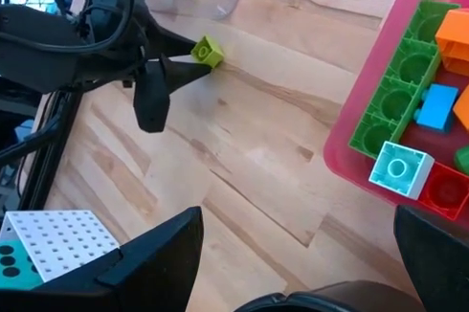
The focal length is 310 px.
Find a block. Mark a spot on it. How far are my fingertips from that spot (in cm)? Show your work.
Where the fingertips would meet: at (306, 224), depth: about 10.9 cm
Block: at (208, 51), depth: about 39.7 cm
Forward = object depth - fingertip depth = 39.7 - 10.9 = 28.8 cm
Right of the fingertips: about -9.7 cm
Down from the fingertips: about -17.3 cm
Total distance = sqrt(forward^2 + right^2 + down^2) = sqrt(28.8^2 + (-9.7)^2 + (-17.3)^2) = 35.0 cm
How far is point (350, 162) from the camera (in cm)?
29.8
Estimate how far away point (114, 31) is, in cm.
30.8
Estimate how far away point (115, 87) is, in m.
0.556
